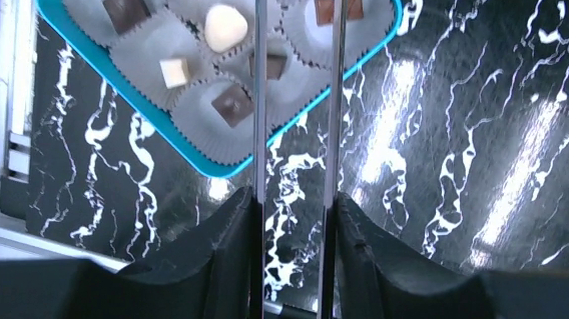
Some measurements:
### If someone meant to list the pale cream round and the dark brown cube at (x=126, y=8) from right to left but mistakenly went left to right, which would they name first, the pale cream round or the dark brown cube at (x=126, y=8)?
The dark brown cube.

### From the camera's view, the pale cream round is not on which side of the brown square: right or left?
Right.

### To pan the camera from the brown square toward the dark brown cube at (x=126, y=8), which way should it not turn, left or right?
Right.

